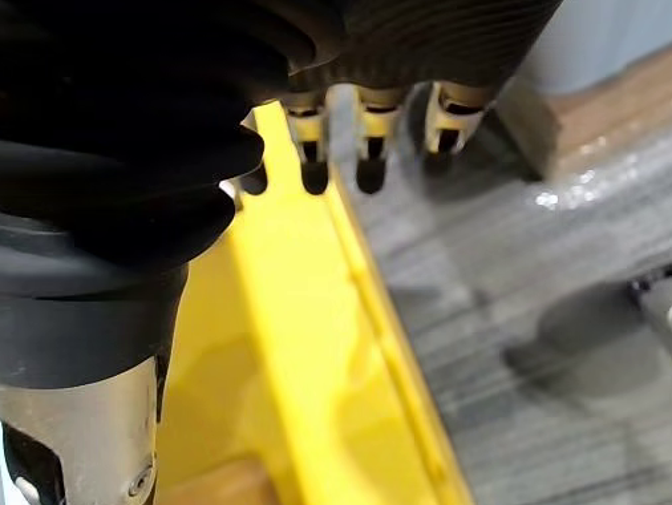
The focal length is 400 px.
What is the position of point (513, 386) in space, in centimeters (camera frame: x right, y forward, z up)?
(23.3, 54.7, -17.6)

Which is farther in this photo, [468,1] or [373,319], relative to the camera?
[373,319]

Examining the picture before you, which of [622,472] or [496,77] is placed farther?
[622,472]

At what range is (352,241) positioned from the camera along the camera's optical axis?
0.46 m

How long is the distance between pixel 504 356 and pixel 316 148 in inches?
19.76

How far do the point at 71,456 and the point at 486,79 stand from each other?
0.12m

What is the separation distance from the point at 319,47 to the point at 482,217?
0.56m

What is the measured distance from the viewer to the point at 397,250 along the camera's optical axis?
2.049 ft

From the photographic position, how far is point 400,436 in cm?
40.4

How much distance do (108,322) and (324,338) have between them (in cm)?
39.8

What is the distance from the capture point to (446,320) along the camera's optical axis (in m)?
0.59

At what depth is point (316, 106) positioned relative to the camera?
12.2cm

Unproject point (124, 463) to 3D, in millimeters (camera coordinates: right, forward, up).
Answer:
(-38, 73, -38)

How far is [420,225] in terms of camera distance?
0.61 meters

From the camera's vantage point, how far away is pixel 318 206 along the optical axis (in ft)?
1.53

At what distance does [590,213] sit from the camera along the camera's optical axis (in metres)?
0.53

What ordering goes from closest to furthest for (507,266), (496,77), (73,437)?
(73,437), (496,77), (507,266)

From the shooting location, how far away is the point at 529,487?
20.85 inches

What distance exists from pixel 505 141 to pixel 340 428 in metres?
0.44

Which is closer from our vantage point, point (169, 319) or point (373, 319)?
point (169, 319)

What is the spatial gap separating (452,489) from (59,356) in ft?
1.35

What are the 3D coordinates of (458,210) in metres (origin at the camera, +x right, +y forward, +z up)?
(0.179, 0.595, 0.061)

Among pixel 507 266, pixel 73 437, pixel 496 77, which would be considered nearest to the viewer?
pixel 73 437
